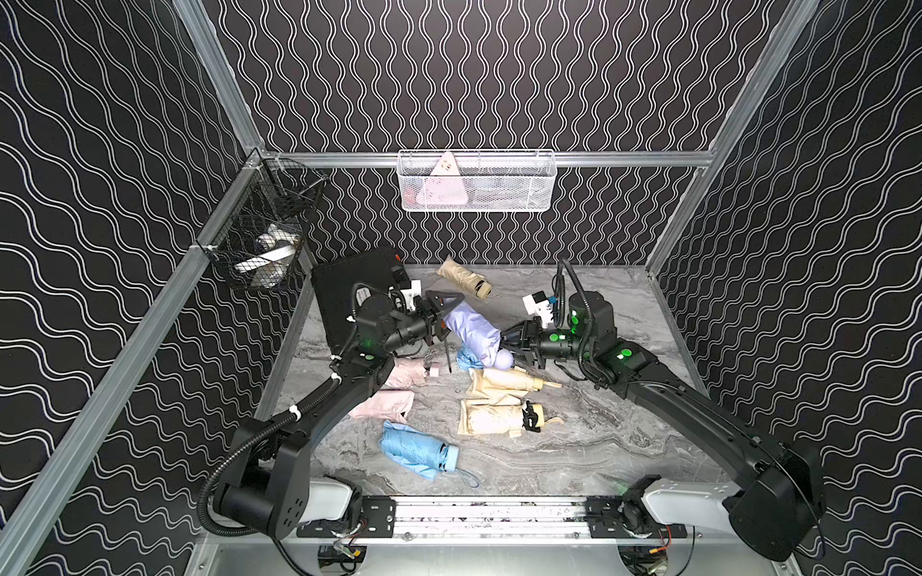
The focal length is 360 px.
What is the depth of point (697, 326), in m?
1.04
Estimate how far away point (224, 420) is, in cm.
82.5
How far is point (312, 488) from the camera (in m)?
0.53
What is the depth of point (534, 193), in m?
0.97
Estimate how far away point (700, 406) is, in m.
0.48
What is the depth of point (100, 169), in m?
0.53
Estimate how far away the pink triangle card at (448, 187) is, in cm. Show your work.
Edges: (429, 175), (467, 199)
Real span ≈ 12.1 cm
Span in the image = √((467 - 429)² + (199 - 175)²) = 45 px
Depth = focal length · real span / span in the image = 360 · 12.1 / 45 = 96.8 cm
